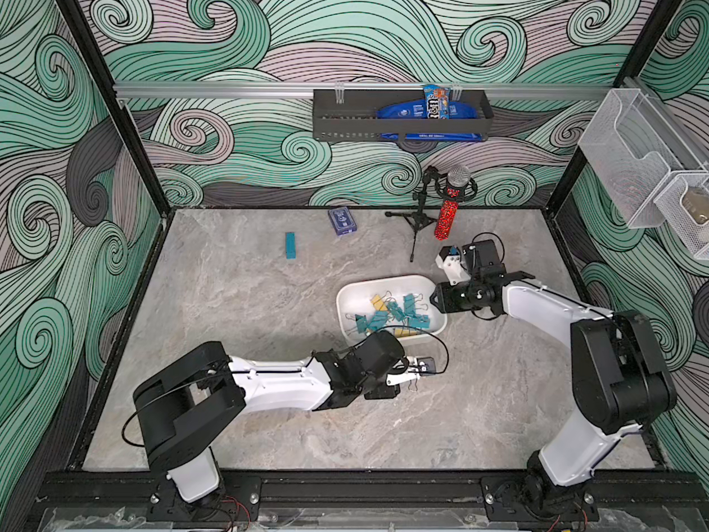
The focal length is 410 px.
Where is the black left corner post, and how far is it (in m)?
(112, 86), 0.950 m
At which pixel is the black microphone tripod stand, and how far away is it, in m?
(433, 183), 0.980 m
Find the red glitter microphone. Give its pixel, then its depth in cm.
(458, 179), 92.2 cm
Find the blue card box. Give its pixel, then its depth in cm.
(343, 222), 118.3 cm
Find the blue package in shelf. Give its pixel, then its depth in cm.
(408, 109), 94.7 cm
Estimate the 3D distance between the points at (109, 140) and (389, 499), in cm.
100.8
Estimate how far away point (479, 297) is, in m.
0.72
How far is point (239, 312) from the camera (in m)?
1.01
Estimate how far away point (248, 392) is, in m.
0.48
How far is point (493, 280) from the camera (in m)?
0.71
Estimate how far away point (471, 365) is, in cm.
92.0
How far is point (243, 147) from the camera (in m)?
1.12
